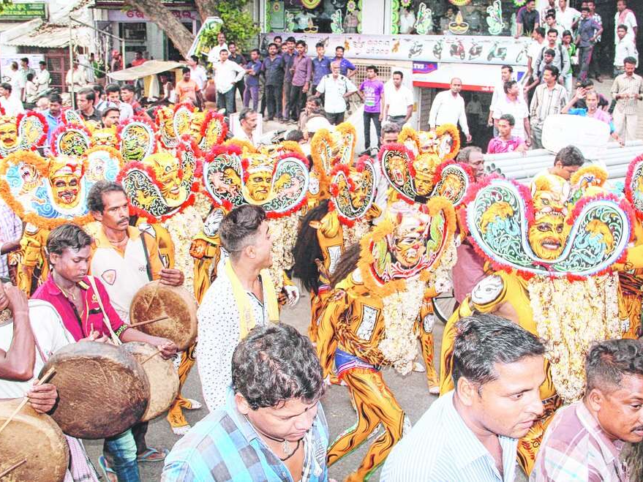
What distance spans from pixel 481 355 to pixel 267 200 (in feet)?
11.7

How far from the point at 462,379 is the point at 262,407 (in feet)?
2.41

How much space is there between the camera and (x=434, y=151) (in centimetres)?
699

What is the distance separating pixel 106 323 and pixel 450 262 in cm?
228

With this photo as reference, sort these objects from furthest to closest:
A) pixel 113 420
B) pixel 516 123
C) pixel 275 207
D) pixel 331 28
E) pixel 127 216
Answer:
1. pixel 331 28
2. pixel 516 123
3. pixel 275 207
4. pixel 127 216
5. pixel 113 420

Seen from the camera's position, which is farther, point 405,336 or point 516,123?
point 516,123

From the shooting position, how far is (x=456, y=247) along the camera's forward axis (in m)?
5.74

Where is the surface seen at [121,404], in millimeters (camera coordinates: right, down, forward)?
(-968, 788, 3439)

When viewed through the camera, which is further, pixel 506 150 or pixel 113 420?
pixel 506 150

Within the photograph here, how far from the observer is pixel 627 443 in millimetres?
3523

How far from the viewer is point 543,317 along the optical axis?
4.18 metres

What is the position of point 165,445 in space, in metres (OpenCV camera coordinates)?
(-1.18, 1.55, 5.39)

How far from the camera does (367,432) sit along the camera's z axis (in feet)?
15.0

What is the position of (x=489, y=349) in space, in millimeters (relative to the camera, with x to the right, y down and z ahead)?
(604, 391, 2576)

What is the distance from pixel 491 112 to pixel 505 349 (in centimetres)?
994

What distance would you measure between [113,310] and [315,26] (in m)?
17.3

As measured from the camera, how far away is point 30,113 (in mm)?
8558

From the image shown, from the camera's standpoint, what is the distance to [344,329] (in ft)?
14.8

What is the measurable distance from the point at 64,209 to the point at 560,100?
808 centimetres

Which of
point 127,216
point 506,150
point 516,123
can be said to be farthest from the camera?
point 516,123

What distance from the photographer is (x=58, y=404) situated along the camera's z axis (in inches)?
129

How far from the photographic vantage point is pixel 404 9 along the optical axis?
18456 millimetres

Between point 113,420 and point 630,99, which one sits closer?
point 113,420
